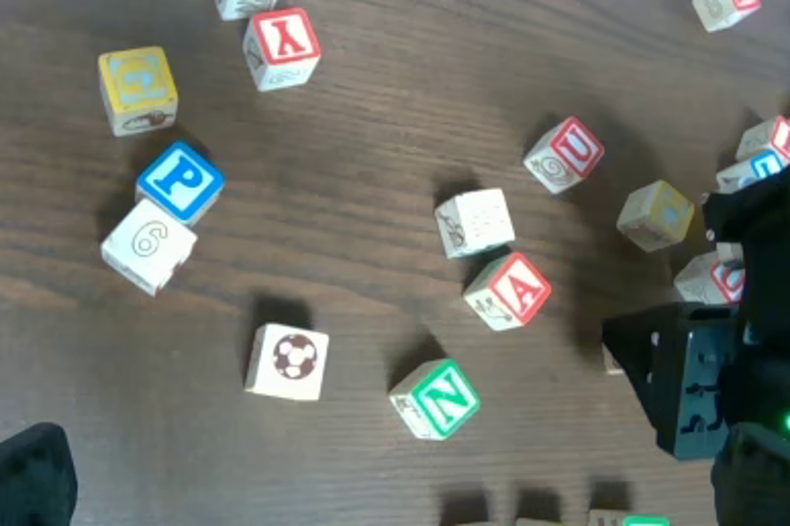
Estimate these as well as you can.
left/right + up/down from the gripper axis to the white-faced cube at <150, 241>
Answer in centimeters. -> left 10.6, down 6.2
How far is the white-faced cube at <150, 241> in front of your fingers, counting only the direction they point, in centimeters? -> 19.1
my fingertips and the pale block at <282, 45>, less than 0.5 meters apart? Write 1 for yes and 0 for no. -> 1
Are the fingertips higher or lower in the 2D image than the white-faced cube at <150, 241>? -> lower
